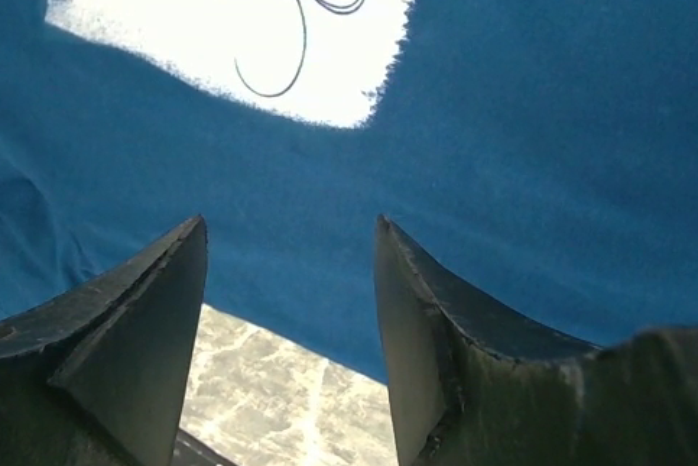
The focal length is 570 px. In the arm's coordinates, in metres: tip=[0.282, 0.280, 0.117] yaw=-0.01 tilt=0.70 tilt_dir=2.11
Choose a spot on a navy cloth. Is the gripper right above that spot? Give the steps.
Navy cloth: at (561, 133)
Where the gripper would land: (396, 142)
Gap right in the image ~ 0.063 m
Gap up in the image ~ 0.010 m
Image right, in the arm's axes = (cos(yaw), sin(yaw)) = (cos(-0.01), sin(-0.01)) = (1.000, -0.010)
Image up, in the arm's axes = (-sin(yaw), cos(yaw)) = (0.010, 1.000)
Move = gap right * image right + gap up * image up = 0.063 * (1.000, -0.010) + 0.010 * (0.010, 1.000) = (0.063, 0.009) m
Goal = tip + move = (0.282, 0.280) + (0.063, 0.009) = (0.345, 0.289) m
Length of the move = sqrt(0.063**2 + 0.009**2) = 0.064 m
Lined up (within 0.02 m)? 0.064 >= 0.02, so no
